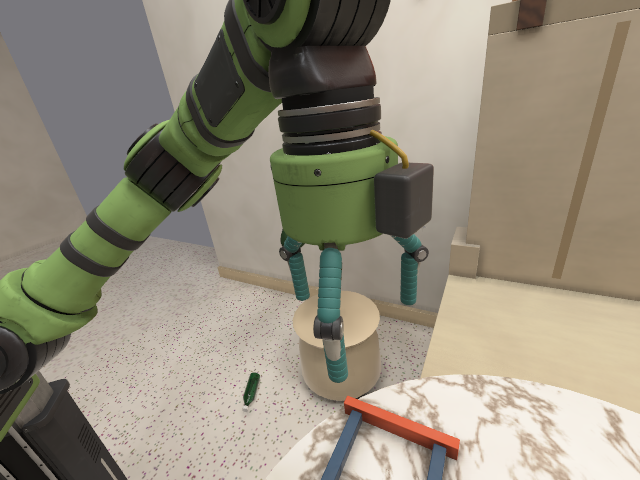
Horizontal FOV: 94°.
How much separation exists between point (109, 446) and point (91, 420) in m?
0.24

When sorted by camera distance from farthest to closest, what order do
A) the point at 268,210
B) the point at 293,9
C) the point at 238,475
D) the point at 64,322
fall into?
the point at 268,210
the point at 238,475
the point at 64,322
the point at 293,9

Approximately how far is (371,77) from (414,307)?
1.90 meters

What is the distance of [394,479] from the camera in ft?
1.72

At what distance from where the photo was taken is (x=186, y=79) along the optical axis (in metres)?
2.00

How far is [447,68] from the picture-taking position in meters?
1.30

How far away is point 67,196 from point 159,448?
4.23 meters

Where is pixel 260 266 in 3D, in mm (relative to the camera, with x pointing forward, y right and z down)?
(2462, -487, 217)

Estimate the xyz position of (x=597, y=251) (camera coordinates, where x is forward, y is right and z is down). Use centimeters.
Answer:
(97.7, 90.0, 3.7)

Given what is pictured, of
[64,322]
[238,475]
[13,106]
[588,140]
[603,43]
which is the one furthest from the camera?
[13,106]

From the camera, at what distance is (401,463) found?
1.787 ft

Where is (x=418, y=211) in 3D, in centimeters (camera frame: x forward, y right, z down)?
(16.8, 5.5, -1.6)

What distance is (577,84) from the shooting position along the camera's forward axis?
834 mm

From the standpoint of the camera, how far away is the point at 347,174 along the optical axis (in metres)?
0.16

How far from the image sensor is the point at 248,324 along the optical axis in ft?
6.91

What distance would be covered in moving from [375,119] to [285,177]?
0.06m

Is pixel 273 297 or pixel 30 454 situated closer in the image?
pixel 30 454

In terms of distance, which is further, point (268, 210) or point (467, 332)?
point (268, 210)

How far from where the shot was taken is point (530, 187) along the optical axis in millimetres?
989

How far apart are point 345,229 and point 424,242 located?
162.5 cm

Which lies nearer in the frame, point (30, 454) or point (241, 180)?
point (30, 454)

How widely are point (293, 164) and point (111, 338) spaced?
255.9 cm

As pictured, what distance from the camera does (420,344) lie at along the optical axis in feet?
5.82
